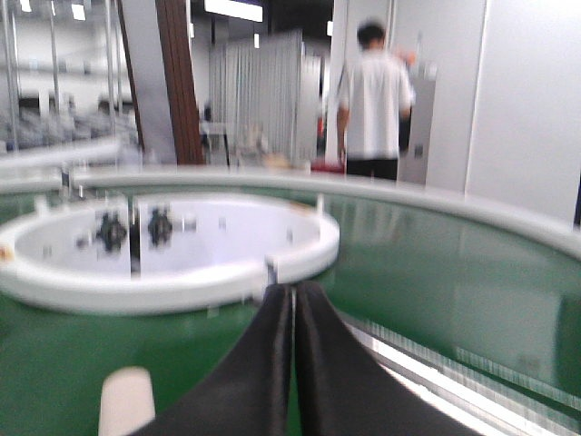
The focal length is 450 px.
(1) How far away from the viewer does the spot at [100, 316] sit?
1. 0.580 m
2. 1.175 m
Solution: 1.
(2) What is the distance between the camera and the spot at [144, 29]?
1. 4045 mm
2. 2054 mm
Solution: 2.
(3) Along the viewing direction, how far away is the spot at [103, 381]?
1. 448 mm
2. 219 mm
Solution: 1.
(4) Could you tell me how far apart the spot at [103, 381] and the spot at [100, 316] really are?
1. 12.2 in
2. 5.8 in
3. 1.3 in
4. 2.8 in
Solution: 2.
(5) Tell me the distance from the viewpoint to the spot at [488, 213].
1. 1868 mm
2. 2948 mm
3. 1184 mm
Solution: 3.
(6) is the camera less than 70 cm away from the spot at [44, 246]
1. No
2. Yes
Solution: 1.
